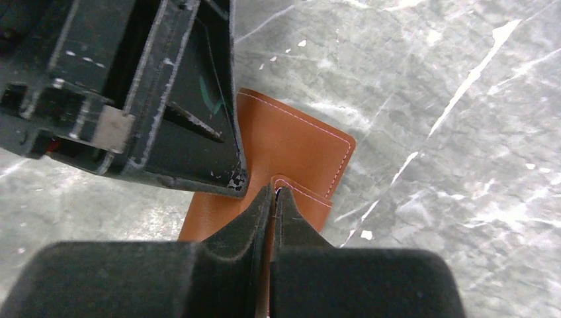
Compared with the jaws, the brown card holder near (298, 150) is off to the right.
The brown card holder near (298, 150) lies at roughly 5.5 inches from the camera.
